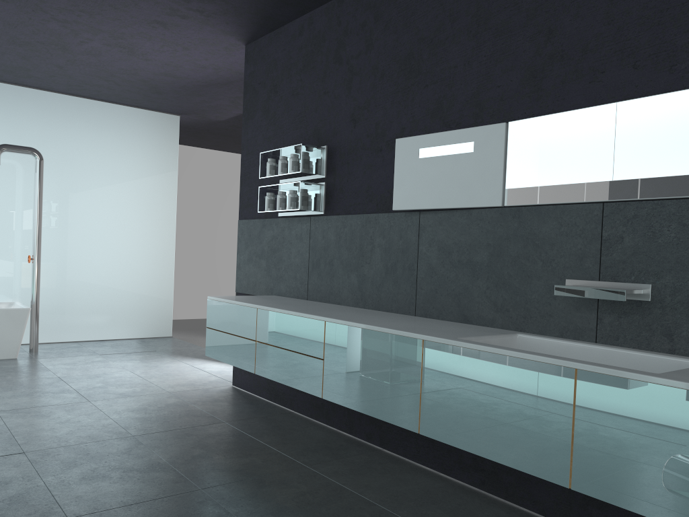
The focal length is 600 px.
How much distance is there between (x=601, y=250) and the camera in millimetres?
3280

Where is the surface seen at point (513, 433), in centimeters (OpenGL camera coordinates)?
(81, -78, -285)

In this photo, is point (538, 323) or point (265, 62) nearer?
point (538, 323)

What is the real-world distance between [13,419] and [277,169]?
10.6ft

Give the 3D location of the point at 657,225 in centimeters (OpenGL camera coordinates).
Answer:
(160, 23, -305)

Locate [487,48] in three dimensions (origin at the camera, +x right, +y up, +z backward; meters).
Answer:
(0.95, 1.47, -3.95)

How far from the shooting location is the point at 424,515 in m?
3.52

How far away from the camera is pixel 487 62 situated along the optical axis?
395cm

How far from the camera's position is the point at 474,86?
4032mm

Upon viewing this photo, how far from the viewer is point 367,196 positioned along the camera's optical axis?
4896mm

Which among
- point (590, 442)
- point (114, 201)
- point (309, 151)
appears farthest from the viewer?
point (114, 201)

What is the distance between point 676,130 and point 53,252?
8576 mm

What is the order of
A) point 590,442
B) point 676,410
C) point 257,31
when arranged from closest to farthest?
point 676,410
point 590,442
point 257,31

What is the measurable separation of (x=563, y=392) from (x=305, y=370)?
203 cm

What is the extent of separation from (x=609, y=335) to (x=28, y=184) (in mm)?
8393

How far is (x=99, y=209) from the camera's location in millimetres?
9407

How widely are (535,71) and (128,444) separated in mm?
3906

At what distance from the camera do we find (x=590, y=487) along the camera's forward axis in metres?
2.54

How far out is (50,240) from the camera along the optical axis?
900 cm

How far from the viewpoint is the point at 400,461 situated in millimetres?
4435

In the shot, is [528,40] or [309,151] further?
[309,151]

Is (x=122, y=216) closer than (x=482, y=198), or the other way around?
(x=482, y=198)

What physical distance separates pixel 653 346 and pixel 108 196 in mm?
8496
